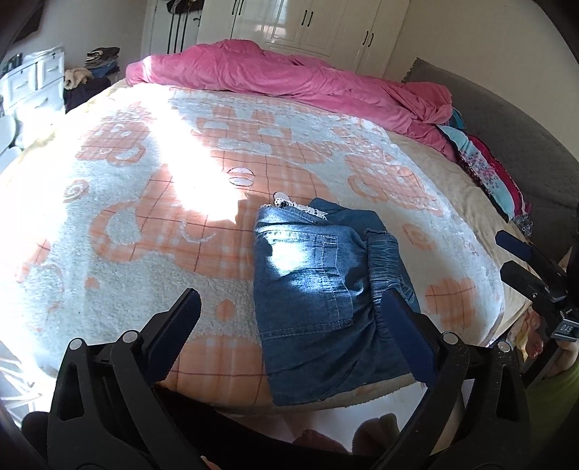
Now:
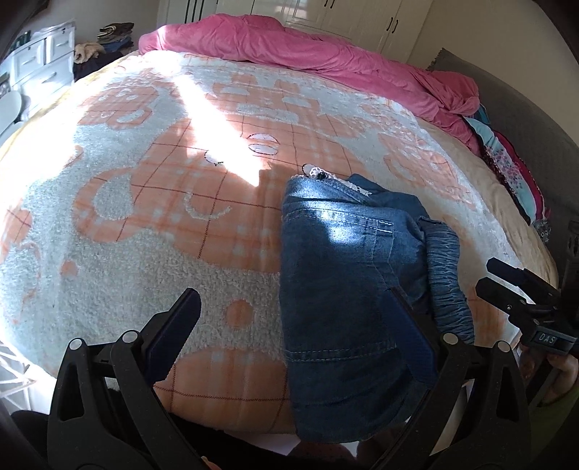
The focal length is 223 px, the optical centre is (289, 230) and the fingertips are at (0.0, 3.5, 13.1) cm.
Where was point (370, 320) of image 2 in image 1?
[316, 308]
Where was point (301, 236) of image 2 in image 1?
[266, 252]
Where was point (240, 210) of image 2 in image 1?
[223, 234]
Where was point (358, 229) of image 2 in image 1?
[309, 243]
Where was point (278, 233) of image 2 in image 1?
[252, 250]
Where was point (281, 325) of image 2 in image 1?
[256, 317]
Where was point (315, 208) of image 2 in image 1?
[276, 230]
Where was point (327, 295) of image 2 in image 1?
[285, 292]
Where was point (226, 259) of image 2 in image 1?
[214, 271]
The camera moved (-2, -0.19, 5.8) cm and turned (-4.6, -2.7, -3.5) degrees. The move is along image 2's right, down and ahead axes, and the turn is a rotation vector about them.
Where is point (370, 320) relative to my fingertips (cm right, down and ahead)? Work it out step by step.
Match in image 1: (316, 308)
Lens distortion: too large to triangulate
Estimated depth ≈ 11.3 cm
Right of the camera ≈ 4.6 cm
Down from the camera ≈ 5.1 cm
From the fingertips = (right, down, depth) − fingertips = (4.6, 5.1, 11.3) − (0.0, 3.5, 13.1) = (4.6, 1.6, -1.8) cm
Is that point where the fingertips would close? maybe
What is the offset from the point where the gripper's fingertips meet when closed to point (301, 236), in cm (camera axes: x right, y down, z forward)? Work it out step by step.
Match in image 1: (266, 252)
Lens distortion: small
Without the rotation = (266, 252) rotated by (4.6, 2.7, 3.5) degrees = (276, 233)
Shift in x = 276 − 301 = -25 px
Pixels from centre = 276 − 289 = -13 px
Depth = (focal length × move right − pixels from centre × move ahead) ÷ shift = (223 × (-2) − (-13) × 5.8) ÷ (-25) = (-446 − (-75.4)) ÷ (-25) = -370.6 ÷ (-25) = 14.8 cm
Right of the camera = (x − centre x) × depth ÷ focal length = (301 − 289) × 14.8 ÷ 223 = 0.8 cm
Down from the camera = (y − centre y) × depth ÷ focal length = (236 − 230) × 14.8 ÷ 223 = 0.4 cm
From the fingertips = (right, down, depth) − fingertips = (0.8, 0.4, 14.8) − (0.0, 3.5, 13.1) = (0.8, -3.1, 1.7) cm
Is that point where the fingertips would close? no
